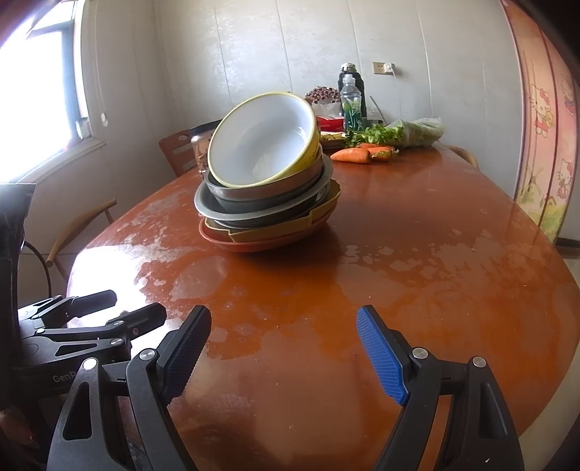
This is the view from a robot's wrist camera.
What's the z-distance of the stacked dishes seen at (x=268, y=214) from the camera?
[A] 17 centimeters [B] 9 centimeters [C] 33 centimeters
A
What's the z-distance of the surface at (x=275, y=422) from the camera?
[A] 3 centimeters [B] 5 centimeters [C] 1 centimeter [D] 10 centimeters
D
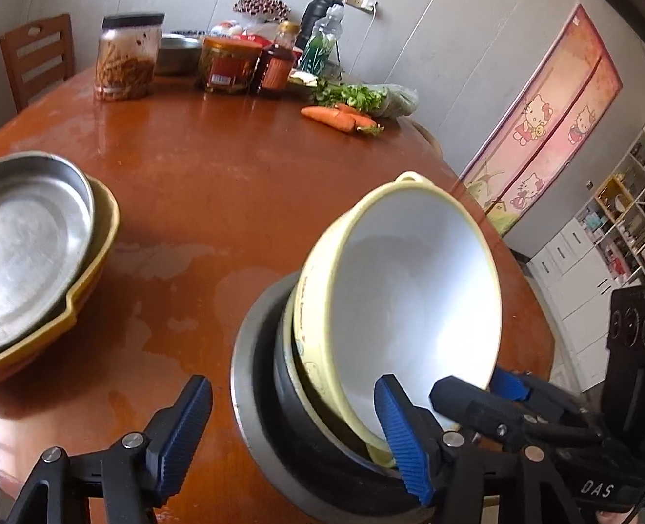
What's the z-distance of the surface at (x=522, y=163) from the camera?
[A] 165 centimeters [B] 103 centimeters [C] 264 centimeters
A
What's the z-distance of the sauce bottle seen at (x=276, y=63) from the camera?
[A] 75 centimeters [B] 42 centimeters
B
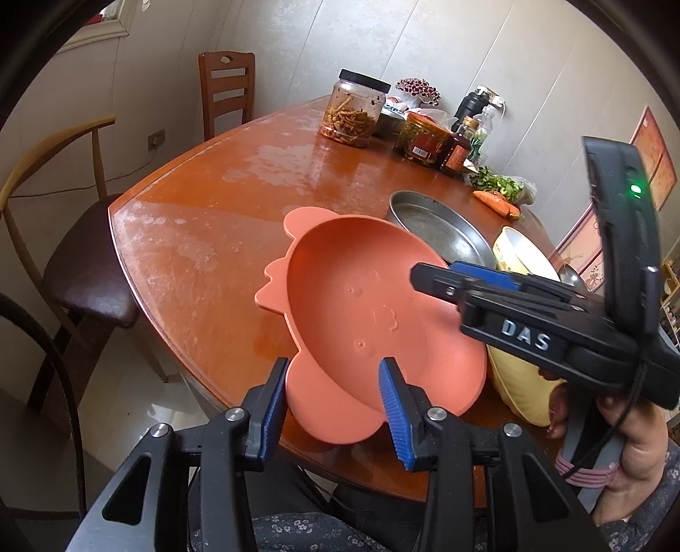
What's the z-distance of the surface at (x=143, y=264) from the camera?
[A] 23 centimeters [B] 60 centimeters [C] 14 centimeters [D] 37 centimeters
C
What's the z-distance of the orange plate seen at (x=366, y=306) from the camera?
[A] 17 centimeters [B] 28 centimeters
A
